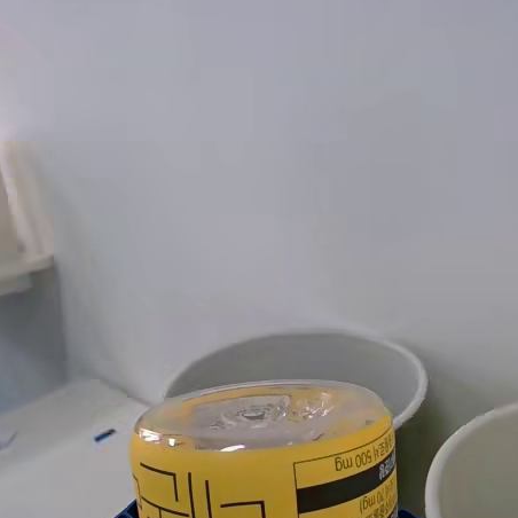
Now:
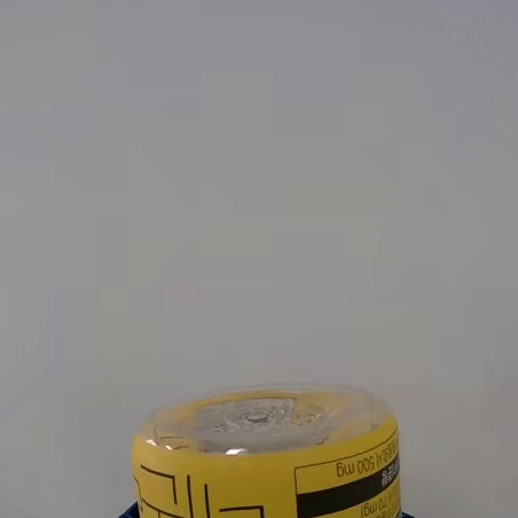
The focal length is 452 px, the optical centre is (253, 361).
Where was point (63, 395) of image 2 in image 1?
[314, 153]
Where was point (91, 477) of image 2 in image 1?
[320, 237]
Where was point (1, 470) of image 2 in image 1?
[228, 236]
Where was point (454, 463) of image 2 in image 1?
out of view
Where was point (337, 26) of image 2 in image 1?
out of view
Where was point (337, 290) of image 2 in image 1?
out of view
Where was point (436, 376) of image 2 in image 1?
out of view
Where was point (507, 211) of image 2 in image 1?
out of view
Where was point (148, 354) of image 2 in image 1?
[426, 97]
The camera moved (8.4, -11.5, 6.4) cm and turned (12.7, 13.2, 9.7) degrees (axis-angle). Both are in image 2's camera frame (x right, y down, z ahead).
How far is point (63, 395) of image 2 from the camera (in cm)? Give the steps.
Same point in image 1: (314, 153)
Lens distortion: small
Corrected for the turn = (314, 153) rotated by (-12.7, -13.2, -9.7) degrees = (183, 266)
Shift in y = 266 - 395 = -129 px
Pixels from centre = 266 - 361 = -95 px
Depth = (focal length · move down - pixels from centre · move ahead) / shift = (452 · (-11.5) - (-95) · 6.4) / (-129) = (-5198 - (-608)) / (-129) = -4590 / (-129) = 35.6 cm
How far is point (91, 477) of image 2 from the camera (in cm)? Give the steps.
Same point in image 1: (320, 237)
Lens distortion: small
Corrected for the turn = (320, 237) rotated by (-12.7, -13.2, -9.7) degrees = (202, 340)
Shift in y = 340 - 477 = -137 px
Pixels from centre = 340 - 361 = -21 px
Depth = (focal length · move down - pixels from centre · move ahead) / shift = (452 · (-11.5) - (-21) · 6.4) / (-137) = (-5198 - (-134.4)) / (-137) = -5063.6 / (-137) = 37.0 cm
